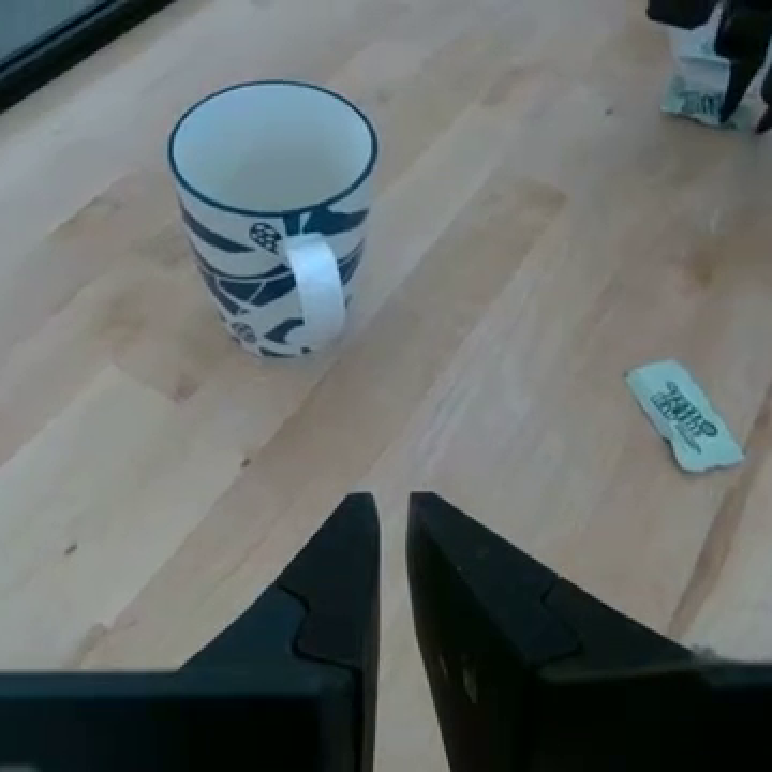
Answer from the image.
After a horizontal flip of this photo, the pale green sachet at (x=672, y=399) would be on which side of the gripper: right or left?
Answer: Left
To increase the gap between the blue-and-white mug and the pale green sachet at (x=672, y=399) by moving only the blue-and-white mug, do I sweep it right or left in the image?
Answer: Left
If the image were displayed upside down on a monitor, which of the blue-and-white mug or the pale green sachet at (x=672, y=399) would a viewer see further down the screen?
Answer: The blue-and-white mug
